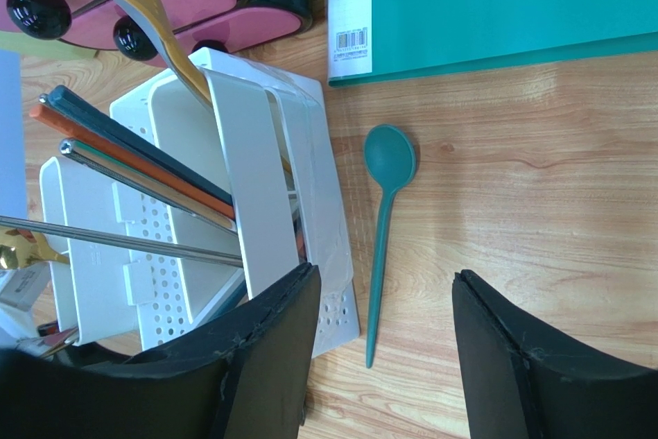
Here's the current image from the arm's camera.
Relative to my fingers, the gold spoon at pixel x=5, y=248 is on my left.
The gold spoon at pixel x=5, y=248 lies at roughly 28.4 cm from the camera.
